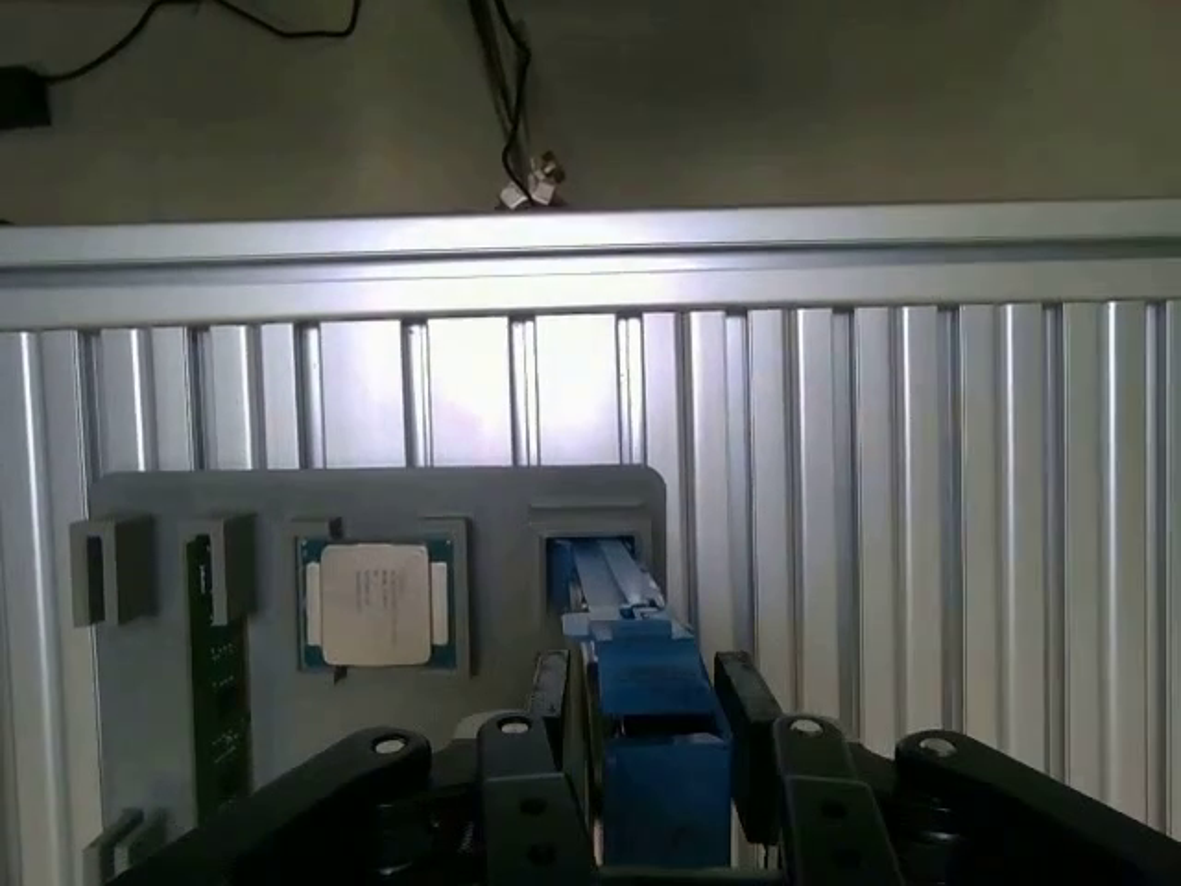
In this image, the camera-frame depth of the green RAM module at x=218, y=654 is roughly 0.241 meters.
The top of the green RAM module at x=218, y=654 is 0.035 meters above the table.
